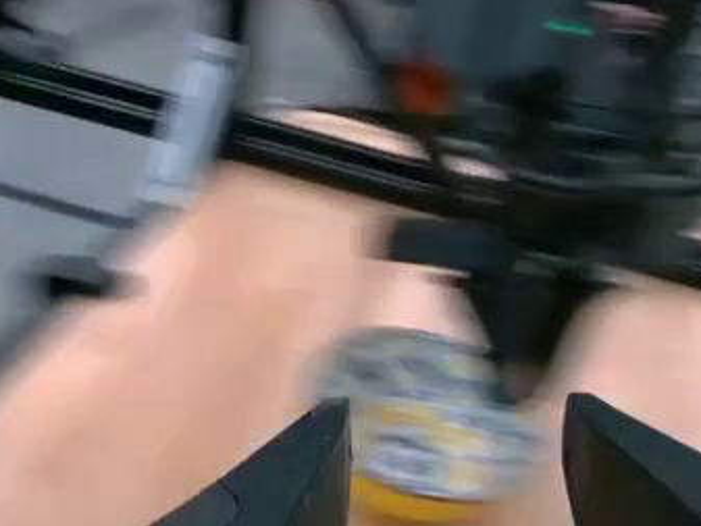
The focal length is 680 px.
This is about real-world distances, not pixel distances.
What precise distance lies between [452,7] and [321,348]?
9.28 inches

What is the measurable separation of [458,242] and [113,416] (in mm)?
205

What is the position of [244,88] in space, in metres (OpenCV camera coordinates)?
(-0.094, -0.155, 0.616)

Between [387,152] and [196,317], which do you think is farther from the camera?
[387,152]

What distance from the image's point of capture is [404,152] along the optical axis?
2.280ft

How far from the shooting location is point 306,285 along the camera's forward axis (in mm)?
494

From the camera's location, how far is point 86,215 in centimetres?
215.6

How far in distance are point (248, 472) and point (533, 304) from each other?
277 millimetres

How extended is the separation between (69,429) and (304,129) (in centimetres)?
42.3

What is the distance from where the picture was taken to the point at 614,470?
0.267 ft

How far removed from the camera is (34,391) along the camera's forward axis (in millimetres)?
363

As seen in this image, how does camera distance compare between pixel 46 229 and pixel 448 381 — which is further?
pixel 46 229

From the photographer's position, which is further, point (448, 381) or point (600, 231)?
point (448, 381)

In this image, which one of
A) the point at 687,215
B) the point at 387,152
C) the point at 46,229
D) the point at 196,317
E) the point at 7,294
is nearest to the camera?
the point at 687,215

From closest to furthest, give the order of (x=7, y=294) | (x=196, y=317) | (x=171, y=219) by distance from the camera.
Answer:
(x=196, y=317) < (x=171, y=219) < (x=7, y=294)

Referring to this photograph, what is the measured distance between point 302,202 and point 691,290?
36.9cm

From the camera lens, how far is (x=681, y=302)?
581 mm

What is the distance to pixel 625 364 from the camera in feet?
1.595

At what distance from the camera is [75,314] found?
42.0 centimetres

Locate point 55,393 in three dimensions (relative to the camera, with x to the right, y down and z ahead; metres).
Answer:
(-0.159, 0.071, 0.364)

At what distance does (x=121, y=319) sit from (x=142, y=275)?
50mm

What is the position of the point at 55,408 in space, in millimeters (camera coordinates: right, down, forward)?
(-156, 77, 356)

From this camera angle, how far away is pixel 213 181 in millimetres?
599
